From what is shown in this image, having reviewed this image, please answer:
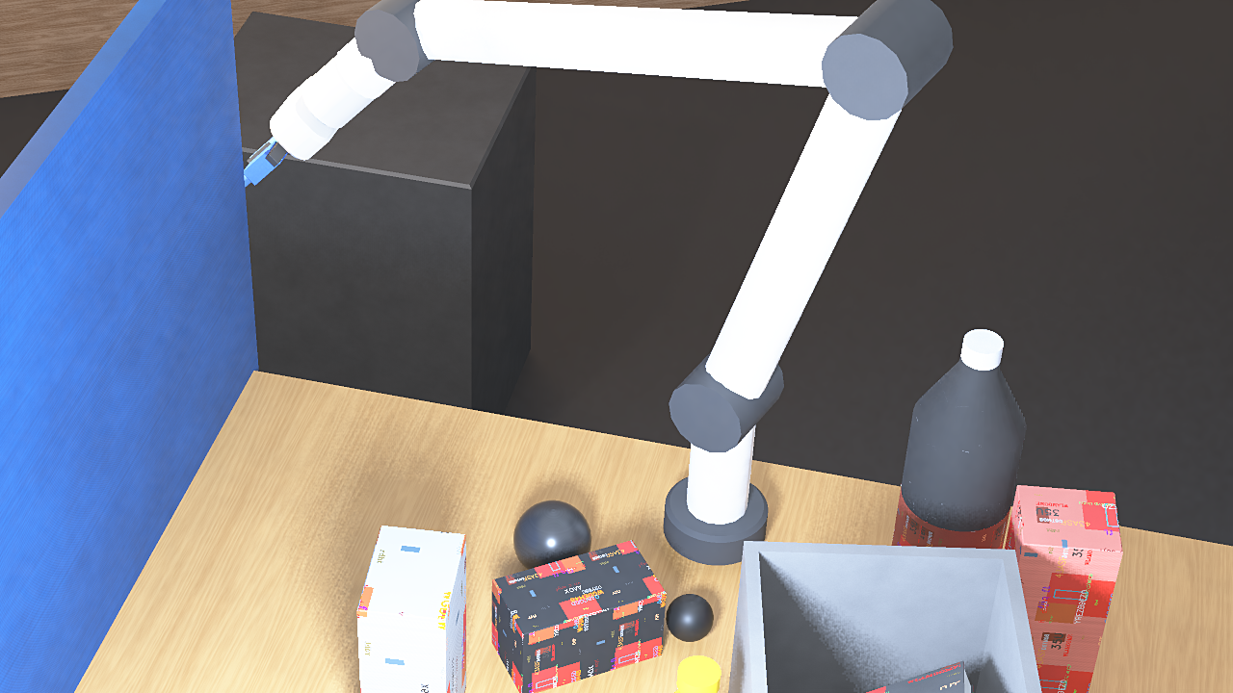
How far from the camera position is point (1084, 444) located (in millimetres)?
3456

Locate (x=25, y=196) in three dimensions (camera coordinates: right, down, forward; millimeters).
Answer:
(-407, -103, 1577)

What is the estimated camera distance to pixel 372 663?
1.713m

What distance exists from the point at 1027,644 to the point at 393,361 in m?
1.701

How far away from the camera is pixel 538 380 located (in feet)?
11.554

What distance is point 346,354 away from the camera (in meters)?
3.205

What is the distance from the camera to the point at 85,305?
1.717 m

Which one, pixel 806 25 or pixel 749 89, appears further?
pixel 749 89

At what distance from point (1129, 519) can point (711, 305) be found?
2.496 feet

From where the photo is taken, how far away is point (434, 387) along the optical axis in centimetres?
320.5

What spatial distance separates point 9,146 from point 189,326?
214.0 cm

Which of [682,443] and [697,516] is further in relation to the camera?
[682,443]

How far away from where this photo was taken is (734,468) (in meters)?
1.927

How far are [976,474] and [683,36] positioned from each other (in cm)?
40.3

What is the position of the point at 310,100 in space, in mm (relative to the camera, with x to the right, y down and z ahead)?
(-269, -217, 2017)

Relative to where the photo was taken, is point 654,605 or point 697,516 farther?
point 697,516

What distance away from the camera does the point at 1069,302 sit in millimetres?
3729
